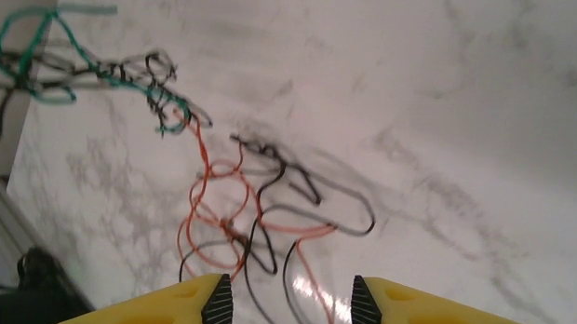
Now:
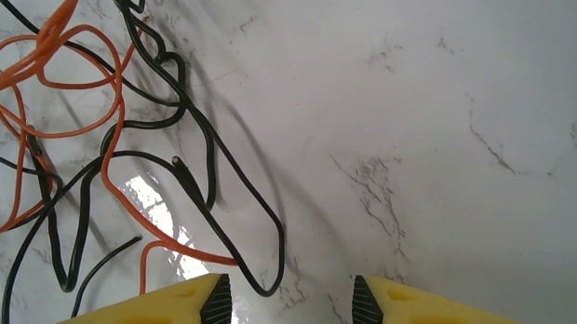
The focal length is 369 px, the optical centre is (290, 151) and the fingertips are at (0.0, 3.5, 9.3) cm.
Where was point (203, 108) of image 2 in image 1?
[293, 161]
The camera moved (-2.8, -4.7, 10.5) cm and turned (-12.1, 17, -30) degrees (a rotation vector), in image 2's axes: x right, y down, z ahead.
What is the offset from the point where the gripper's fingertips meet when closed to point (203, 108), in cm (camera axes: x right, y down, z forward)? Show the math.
Match in image 1: (293, 161)
Lens distortion: small
With the camera's turn undone = (293, 161) rotated by (12.1, -17, 30) degrees = (200, 55)
Shift in y = 55 - 108 = -53 px
Pixels from centre = 55 - 151 = -96 px
Depth = (focal length × move down - pixels from centre × move ahead) / shift = (369 × (-4.7) - (-96) × 10.5) / (-53) = (-1734.3 - (-1008)) / (-53) = -726.3 / (-53) = 13.7 cm
Right of the camera = (x - centre x) × depth / focal length = (203 - 290) × 13.7 / 369 = -3.2 cm
Down from the camera = (y - centre y) × depth / focal length = (108 - 151) × 13.7 / 369 = -1.6 cm
Offset = (right, down, depth) - fingertips = (-3.2, -1.6, 13.7) - (0.0, 3.5, 9.3) = (-3.2, -5.1, 4.4) cm
Would the fingertips close on that exact spot? no
